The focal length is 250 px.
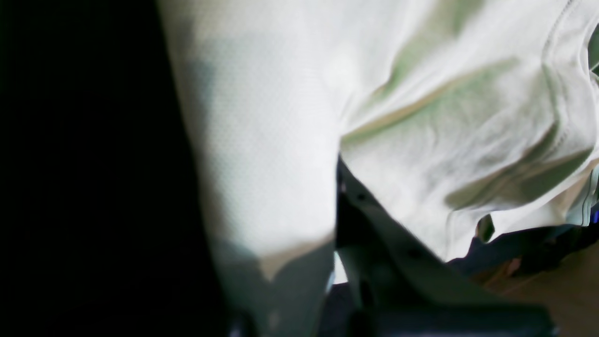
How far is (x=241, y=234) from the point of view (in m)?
0.064

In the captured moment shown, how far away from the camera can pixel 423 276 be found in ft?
0.180

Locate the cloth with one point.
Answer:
(421, 141)

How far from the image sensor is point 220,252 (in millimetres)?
66

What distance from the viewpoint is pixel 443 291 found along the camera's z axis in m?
0.051

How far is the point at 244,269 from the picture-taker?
0.215ft
